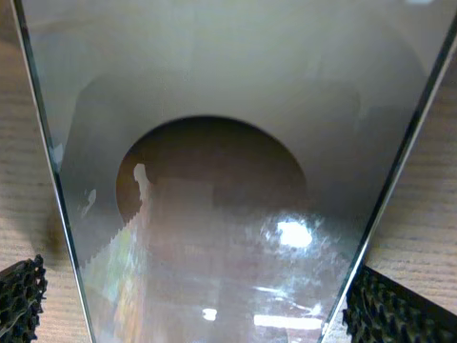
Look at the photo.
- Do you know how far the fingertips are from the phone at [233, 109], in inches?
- Looks like 2.2in.
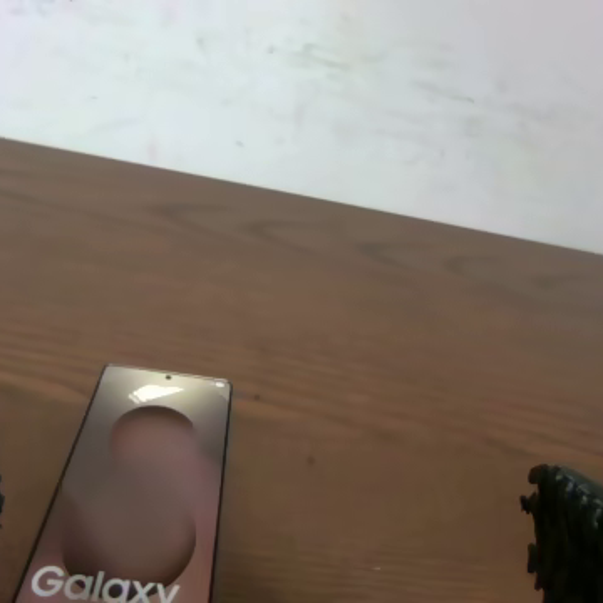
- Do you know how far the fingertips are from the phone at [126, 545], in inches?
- Looks like 6.8in.
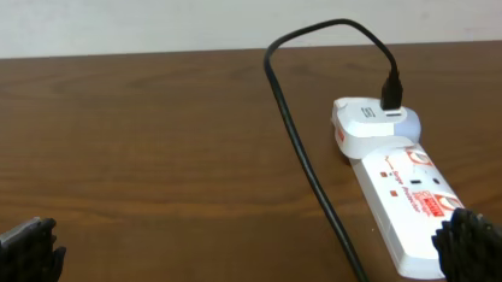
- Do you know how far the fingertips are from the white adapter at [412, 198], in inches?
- Looks like 9.7in.
